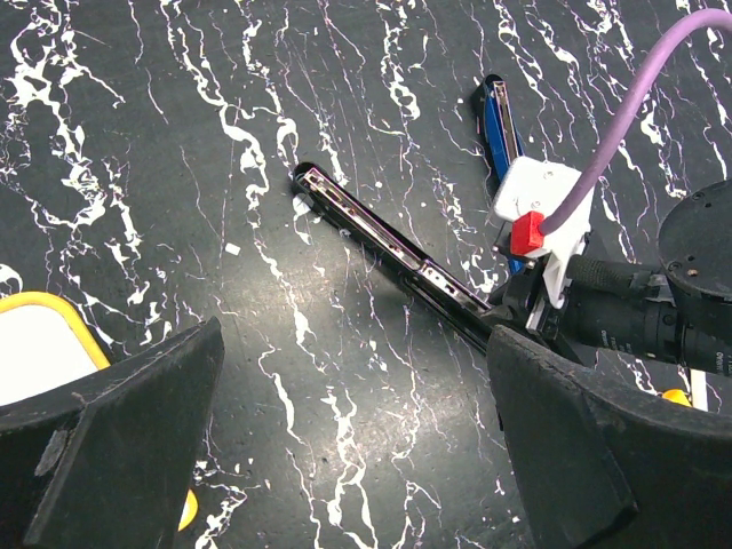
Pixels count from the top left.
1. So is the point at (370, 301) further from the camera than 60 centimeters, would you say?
No.
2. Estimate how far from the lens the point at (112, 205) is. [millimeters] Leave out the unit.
372
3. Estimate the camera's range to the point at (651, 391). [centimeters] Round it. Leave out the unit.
48
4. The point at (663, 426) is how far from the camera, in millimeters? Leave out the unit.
65
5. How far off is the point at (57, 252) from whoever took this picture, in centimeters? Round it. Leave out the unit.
36
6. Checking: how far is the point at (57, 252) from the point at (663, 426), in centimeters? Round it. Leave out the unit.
41
